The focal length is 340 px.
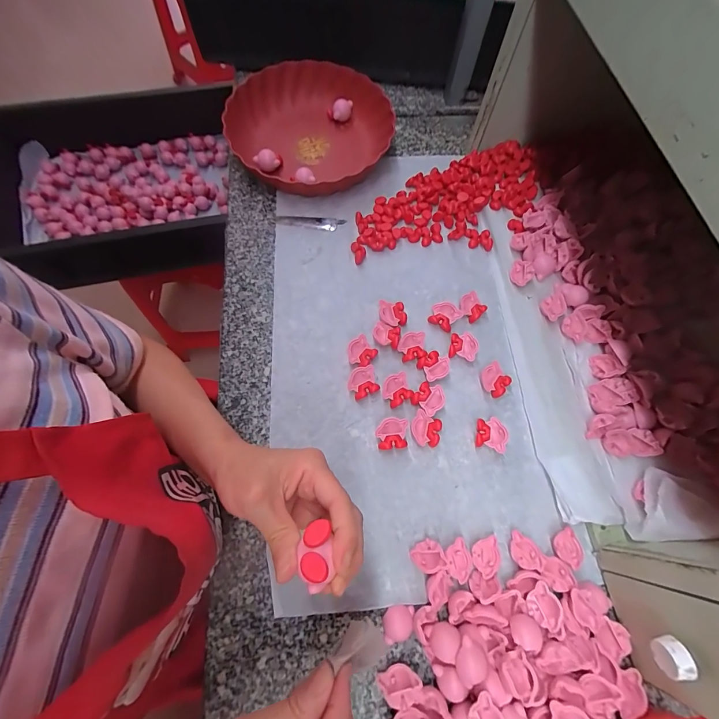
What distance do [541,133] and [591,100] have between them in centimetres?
6.4

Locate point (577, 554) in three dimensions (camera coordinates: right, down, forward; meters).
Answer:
(0.218, 0.195, 0.340)

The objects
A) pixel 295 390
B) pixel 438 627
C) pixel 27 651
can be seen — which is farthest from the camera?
pixel 295 390

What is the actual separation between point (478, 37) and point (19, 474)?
720 millimetres

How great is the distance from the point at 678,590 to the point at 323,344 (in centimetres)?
38.4

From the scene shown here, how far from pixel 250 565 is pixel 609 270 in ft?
1.74

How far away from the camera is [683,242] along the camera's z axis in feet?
1.46

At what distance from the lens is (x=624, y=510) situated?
342 millimetres

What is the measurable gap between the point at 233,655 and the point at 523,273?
52.0 cm

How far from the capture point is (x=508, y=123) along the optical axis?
0.49m

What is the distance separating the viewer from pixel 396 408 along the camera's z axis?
1.304 ft

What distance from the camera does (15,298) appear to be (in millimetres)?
206

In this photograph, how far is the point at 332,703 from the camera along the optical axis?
199 millimetres

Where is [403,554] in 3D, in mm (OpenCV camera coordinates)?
(44, 197, 343)

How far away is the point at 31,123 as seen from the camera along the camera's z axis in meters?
0.80

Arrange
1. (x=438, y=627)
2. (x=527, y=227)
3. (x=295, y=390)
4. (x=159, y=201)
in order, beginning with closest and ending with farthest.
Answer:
(x=438, y=627) < (x=295, y=390) < (x=527, y=227) < (x=159, y=201)

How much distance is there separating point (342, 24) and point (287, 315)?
0.48 meters

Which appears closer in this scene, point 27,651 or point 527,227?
point 27,651

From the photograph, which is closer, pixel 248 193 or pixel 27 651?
pixel 27 651

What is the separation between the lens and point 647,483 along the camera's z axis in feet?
1.12

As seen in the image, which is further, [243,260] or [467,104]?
[467,104]

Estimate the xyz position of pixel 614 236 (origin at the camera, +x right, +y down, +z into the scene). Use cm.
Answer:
(33.6, -16.2, 44.8)

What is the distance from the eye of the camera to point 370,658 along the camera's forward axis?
0.28m
